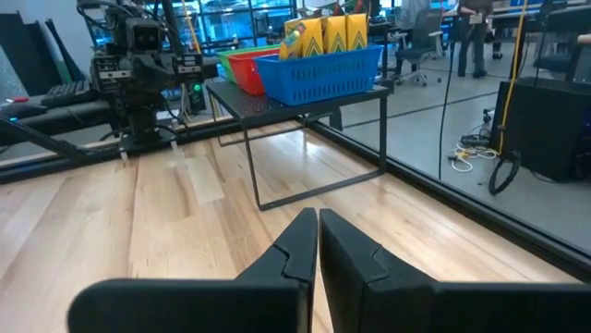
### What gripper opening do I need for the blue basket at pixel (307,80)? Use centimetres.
5.3 cm

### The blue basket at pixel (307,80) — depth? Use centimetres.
36.2 cm

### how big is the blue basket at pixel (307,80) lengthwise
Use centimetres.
15.3 cm

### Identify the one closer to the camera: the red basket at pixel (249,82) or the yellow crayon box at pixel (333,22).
the yellow crayon box

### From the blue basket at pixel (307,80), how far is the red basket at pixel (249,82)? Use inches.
5.1 in

